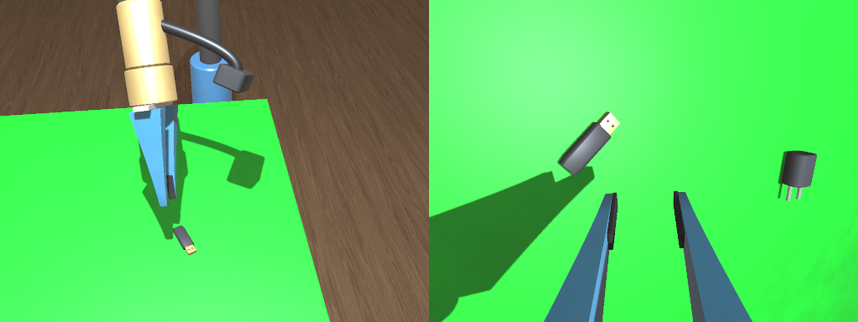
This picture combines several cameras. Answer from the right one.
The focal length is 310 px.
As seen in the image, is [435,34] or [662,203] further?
[662,203]

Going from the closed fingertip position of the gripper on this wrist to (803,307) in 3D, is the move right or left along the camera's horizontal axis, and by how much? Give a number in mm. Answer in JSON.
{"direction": "right", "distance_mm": 235}

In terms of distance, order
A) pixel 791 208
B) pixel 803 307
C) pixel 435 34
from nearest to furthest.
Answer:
pixel 435 34 < pixel 791 208 < pixel 803 307

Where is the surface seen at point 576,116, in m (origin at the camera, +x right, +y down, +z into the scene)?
(-0.047, -0.031, 0.216)

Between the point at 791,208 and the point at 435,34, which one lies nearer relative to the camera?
the point at 435,34

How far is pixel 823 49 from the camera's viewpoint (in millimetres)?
338

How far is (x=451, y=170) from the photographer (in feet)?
0.609

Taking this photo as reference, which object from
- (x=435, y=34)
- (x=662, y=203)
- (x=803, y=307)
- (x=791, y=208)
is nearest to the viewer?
(x=435, y=34)

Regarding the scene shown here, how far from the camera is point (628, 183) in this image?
0.251m

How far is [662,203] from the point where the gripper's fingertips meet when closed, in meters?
0.111

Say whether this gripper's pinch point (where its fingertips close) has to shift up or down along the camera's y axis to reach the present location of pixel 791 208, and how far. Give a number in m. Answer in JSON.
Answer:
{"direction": "down", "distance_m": 0.038}

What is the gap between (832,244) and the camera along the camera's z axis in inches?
17.93

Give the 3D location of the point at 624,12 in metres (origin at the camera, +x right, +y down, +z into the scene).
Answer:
(-0.013, -0.103, 0.216)

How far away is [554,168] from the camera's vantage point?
21.7 centimetres

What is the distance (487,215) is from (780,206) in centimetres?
31.1

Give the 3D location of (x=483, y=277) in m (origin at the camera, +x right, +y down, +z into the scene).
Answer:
(-0.109, 0.079, 0.210)

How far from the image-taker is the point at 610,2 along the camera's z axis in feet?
0.688

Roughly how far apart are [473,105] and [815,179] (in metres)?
0.384

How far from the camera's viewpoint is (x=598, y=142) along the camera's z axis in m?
0.222

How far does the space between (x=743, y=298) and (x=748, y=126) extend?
0.209m

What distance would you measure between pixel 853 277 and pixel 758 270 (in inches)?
10.56

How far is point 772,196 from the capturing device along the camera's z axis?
354mm

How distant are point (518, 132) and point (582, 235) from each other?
0.303 ft

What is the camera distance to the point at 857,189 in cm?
45.4

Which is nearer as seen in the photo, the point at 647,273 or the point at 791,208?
the point at 647,273

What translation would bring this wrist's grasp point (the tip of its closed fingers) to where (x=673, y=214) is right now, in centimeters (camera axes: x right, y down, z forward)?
(2.6, 2.9, 11.8)

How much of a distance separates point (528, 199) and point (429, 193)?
0.183ft
